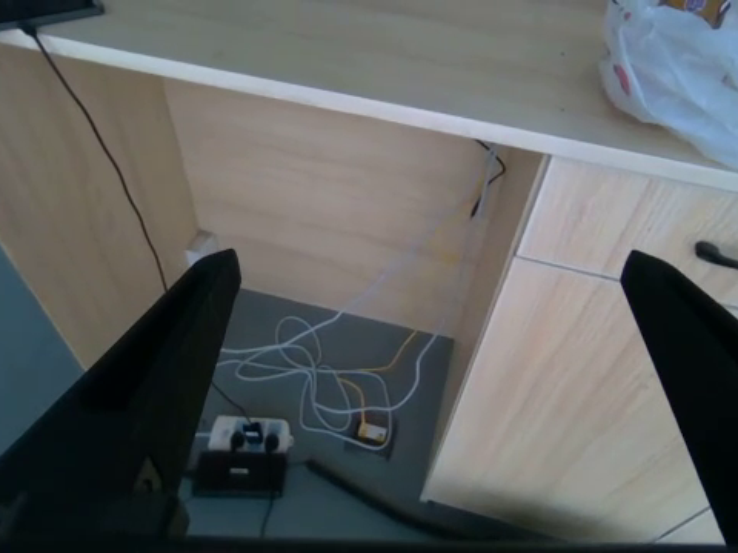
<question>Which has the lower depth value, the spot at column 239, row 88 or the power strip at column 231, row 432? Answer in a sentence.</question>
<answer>The spot at column 239, row 88 is closest.</answer>
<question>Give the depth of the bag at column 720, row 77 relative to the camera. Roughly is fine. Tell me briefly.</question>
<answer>Maybe 0.34 meters.</answer>
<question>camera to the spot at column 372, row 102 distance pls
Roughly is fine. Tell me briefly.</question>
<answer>0.47 meters, roughly.</answer>
